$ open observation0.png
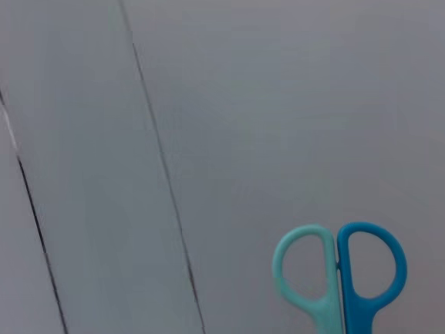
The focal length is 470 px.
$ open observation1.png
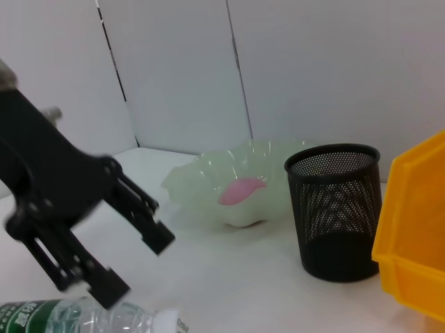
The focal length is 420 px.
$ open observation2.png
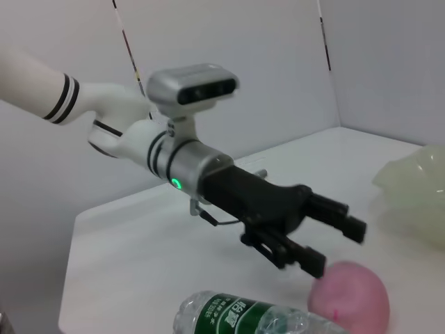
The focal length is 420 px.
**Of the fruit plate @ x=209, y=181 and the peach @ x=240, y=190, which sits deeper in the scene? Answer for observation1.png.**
The farther one is the fruit plate.

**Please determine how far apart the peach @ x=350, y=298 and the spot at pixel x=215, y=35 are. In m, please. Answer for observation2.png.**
~0.608 metres

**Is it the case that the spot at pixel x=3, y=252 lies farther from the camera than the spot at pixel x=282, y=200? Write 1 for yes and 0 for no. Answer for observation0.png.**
1

